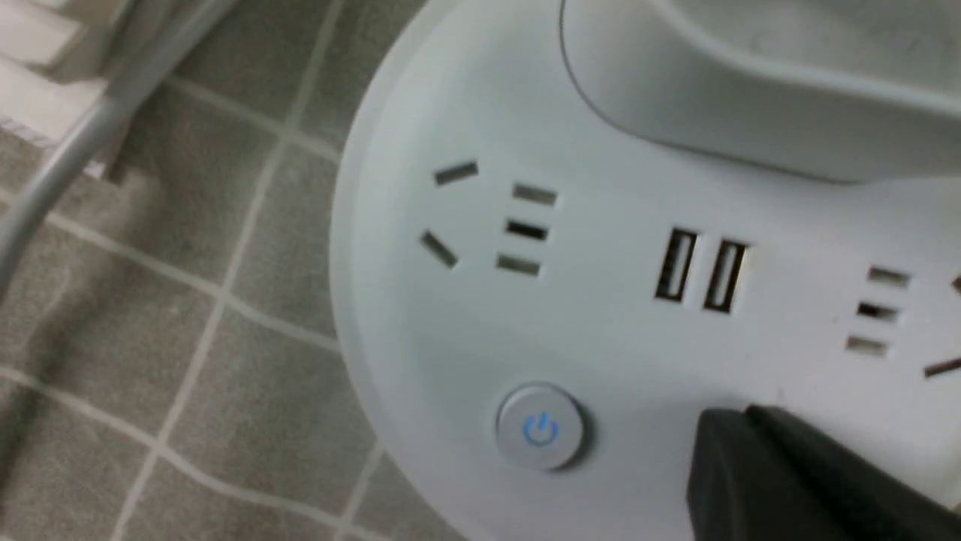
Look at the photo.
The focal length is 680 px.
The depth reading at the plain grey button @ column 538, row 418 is 5 inches.
